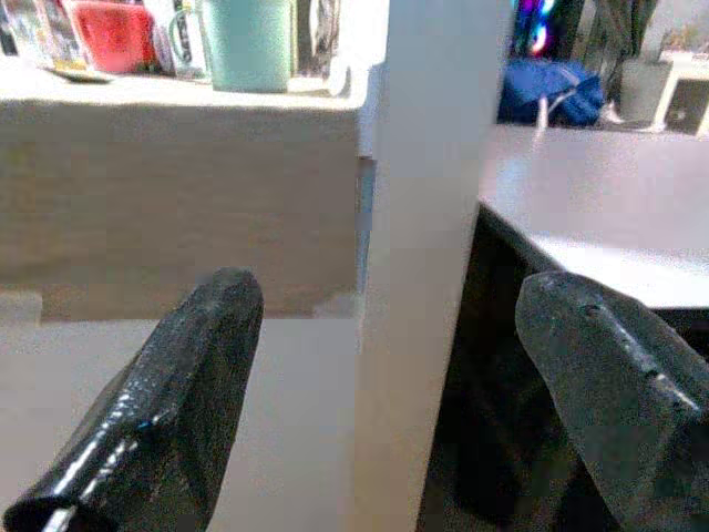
Could you figure out which of the spot at pixel (569,410) and the spot at pixel (417,297) is farther away?

the spot at pixel (417,297)

Give me the depth of the spot at pixel (296,306). (Unit: m)

about 0.411 meters

What's the z-distance of the spot at pixel (569,426) from the camera in m?

about 0.083 meters

Between the spot at pixel (170,165) and the spot at pixel (367,276), what's closest to the camera?

the spot at pixel (170,165)

Give the 3D distance separating the spot at pixel (296,306) and the spot at pixel (20,245). (Unit: m)

about 0.225 meters

